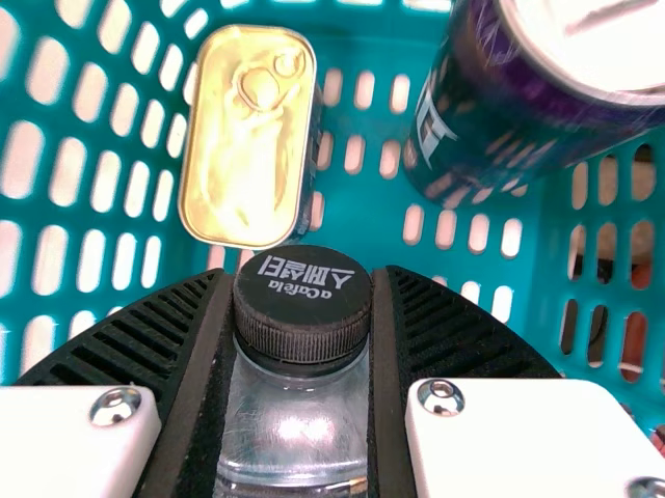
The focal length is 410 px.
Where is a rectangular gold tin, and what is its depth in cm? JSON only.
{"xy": [247, 136], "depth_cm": 18.4}
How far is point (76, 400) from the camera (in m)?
0.07
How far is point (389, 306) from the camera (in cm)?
10.5
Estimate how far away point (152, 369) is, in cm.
8.3
